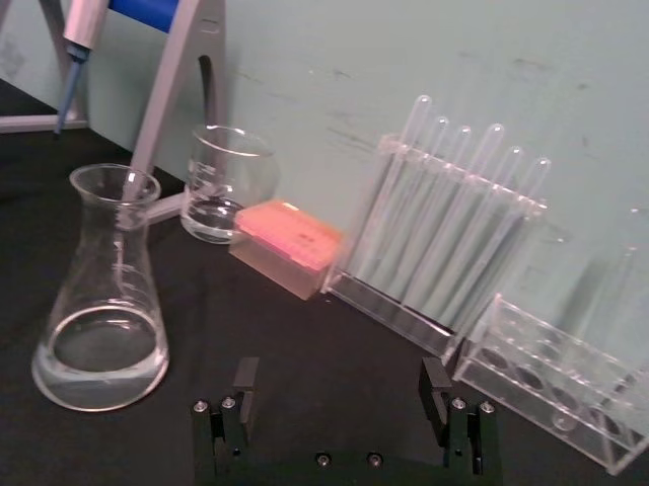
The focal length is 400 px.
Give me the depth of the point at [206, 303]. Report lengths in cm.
38.1 cm
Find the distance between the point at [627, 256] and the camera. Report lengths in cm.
37.0 cm
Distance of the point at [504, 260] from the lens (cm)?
40.2 cm
